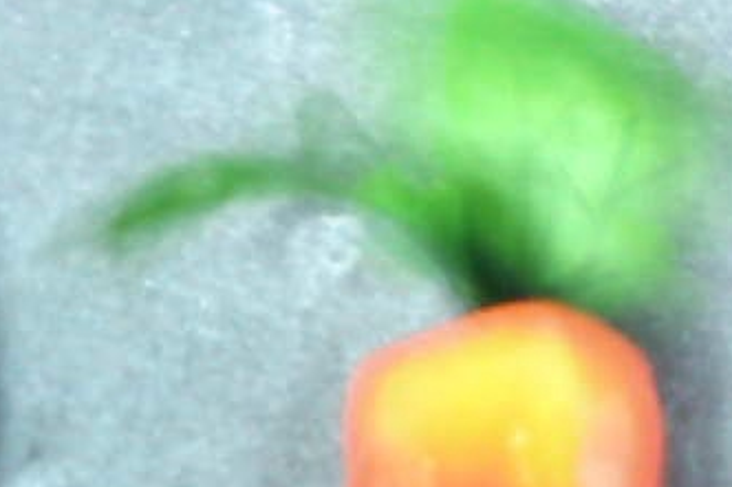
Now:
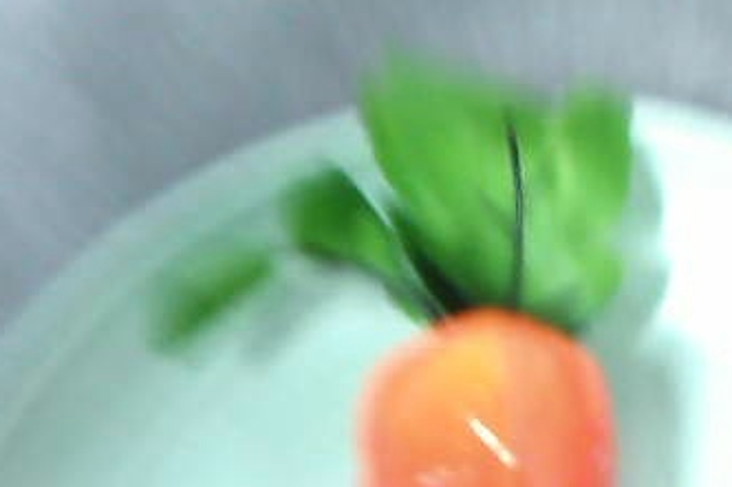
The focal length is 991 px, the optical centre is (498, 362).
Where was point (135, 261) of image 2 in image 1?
out of view
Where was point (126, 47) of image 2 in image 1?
out of view
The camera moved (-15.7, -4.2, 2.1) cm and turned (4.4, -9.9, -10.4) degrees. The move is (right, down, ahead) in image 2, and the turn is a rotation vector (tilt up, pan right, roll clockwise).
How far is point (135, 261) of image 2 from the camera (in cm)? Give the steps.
In image 1: out of view, so can't triangulate
Depth ≈ 21.0 cm
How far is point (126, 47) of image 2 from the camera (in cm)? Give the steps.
In image 1: out of view, so can't triangulate
Depth ≈ 22.9 cm
